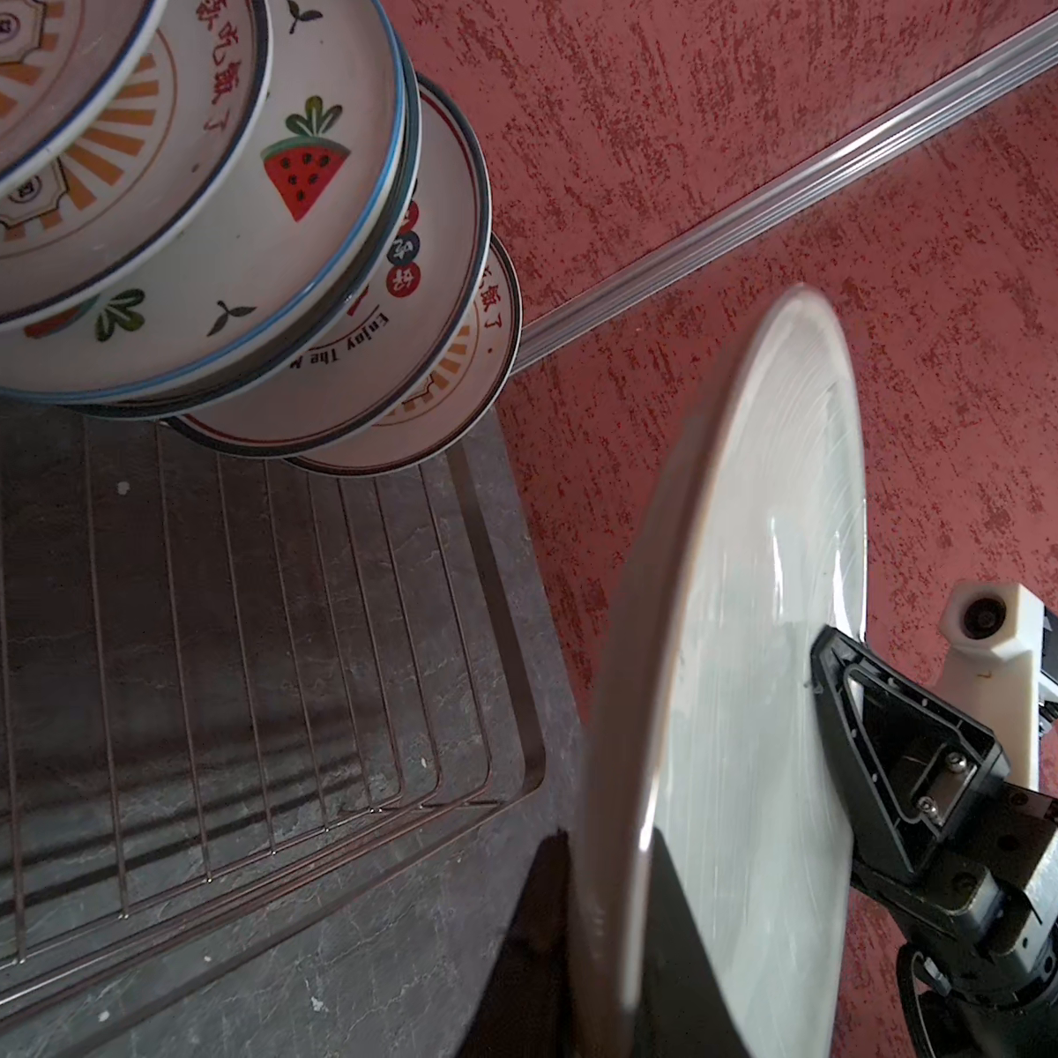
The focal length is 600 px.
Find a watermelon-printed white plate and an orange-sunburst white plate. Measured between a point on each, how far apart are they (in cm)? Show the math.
Watermelon-printed white plate: pixel (267, 248), depth ≈ 21.7 cm
Orange-sunburst white plate: pixel (432, 416), depth ≈ 34.9 cm
Difference in the image plane ≈ 4.2 cm
Depth difference = 34.9 − 21.7 = 13.2 cm
Distance = √(difference in the image plane² + depth difference²) = √(4.2² + 13.2²) = 13.9 cm
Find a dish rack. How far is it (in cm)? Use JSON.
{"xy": [156, 696], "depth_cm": 26.5}
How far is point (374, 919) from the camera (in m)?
0.326
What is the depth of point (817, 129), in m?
0.658
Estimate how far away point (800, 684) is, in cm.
20.1
